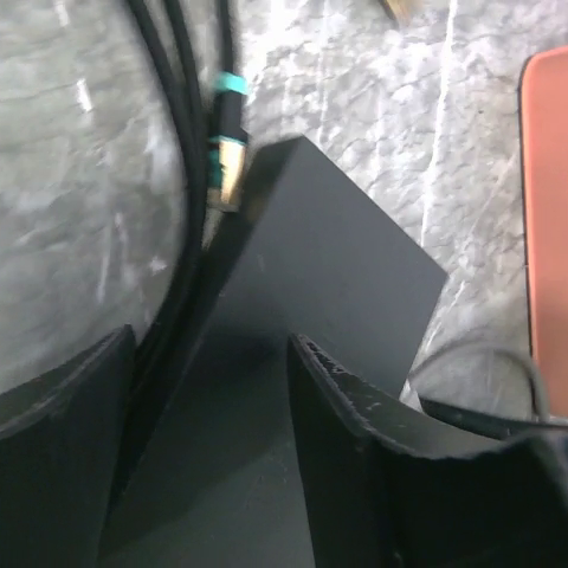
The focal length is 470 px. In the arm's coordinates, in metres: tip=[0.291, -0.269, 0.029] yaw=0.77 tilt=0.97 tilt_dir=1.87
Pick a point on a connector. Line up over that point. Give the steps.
Connector: pixel (226, 133)
Spot straight below the gripper: (208, 341)
Gap right in the picture ≈ 0.011 m
Gap up in the picture ≈ 0.070 m
Picture right, in the arm's axes = (cos(yaw), sin(yaw)) = (cos(0.77), sin(0.77)) = (0.718, 0.696)
Picture up, in the arm's axes = (-sin(yaw), cos(yaw)) = (-0.696, 0.718)
Move = gap right × picture right + gap up × picture up = 0.011 × (0.718, 0.696) + 0.070 × (-0.696, 0.718) = (-0.041, 0.058) m
New position = tip + move = (0.291, -0.269) + (-0.041, 0.058) = (0.250, -0.211) m
Length of the move = √((-0.041)² + 0.058²) = 0.071 m
Already lined up (within 0.02 m)? 0.071 ≥ 0.02, so no
